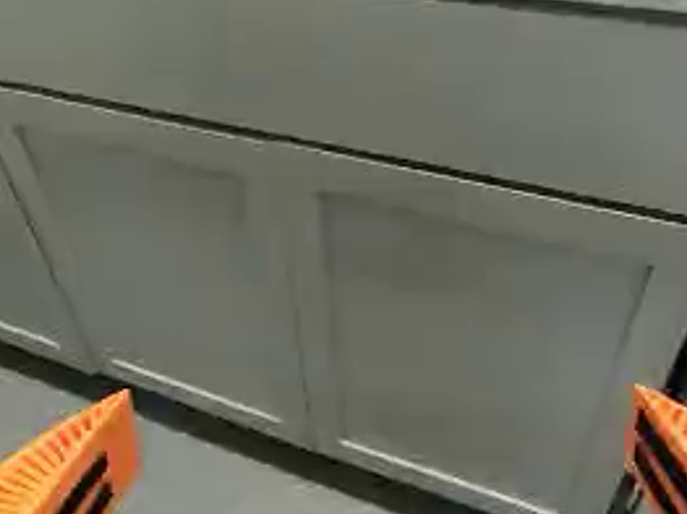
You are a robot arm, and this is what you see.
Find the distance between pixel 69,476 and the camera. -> Around 146 millimeters.
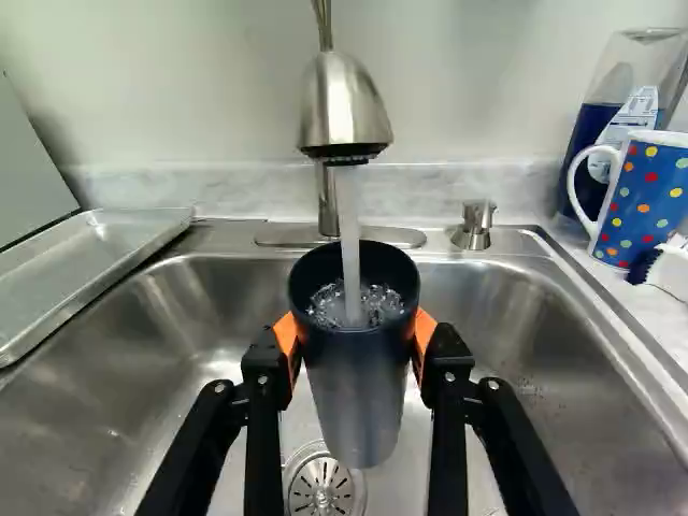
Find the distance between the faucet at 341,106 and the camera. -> Around 122 millimeters.
